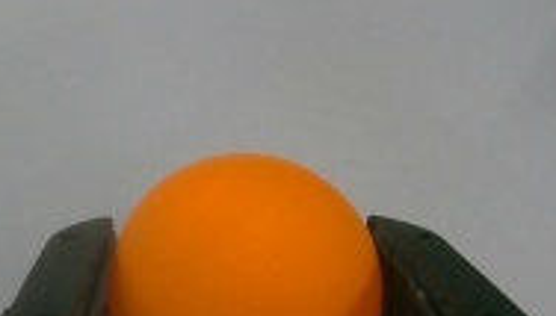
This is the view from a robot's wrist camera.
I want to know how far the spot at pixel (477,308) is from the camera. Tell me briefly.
75 millimeters, roughly.
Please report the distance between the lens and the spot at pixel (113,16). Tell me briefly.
229 millimeters or so.
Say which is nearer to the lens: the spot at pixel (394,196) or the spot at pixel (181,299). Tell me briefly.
The spot at pixel (181,299) is nearer the lens.
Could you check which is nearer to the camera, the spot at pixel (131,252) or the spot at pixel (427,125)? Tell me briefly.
The spot at pixel (131,252) is nearer.
